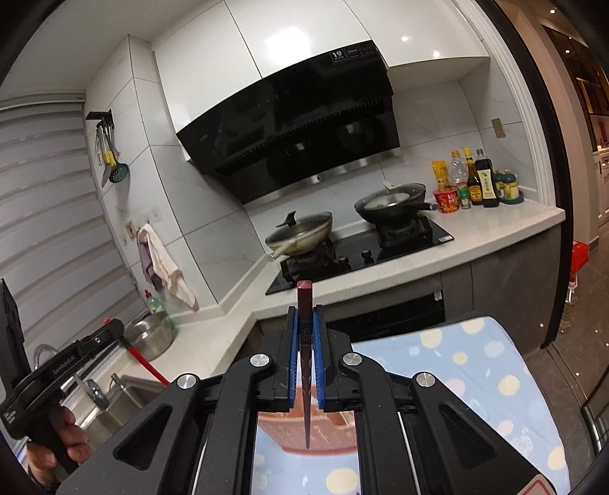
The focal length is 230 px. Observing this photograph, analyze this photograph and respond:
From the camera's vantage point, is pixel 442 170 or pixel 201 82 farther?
pixel 442 170

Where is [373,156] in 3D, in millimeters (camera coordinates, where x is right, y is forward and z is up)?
(330, 1055, 489)

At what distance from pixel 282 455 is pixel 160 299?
916 millimetres

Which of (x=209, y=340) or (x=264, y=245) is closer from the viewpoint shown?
(x=209, y=340)

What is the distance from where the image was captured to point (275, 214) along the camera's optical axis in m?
1.328

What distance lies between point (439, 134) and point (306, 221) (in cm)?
87.2

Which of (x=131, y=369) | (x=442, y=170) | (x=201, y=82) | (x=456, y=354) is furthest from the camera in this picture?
(x=442, y=170)

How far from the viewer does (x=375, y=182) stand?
3.825 feet

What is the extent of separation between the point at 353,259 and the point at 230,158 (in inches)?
26.87

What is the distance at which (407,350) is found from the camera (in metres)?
0.467

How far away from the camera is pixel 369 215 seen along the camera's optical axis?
2.998 feet

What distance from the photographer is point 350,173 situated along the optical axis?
1.172m

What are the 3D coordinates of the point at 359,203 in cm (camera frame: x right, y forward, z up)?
(23.2, 99.9, 23.0)

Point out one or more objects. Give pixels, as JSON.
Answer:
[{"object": "dark maroon chopstick", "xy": [305, 381]}]

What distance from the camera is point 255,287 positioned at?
1.081 metres

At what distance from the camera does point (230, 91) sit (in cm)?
74.9

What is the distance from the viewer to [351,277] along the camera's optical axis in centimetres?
80.3

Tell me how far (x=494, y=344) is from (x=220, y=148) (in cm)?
113.8
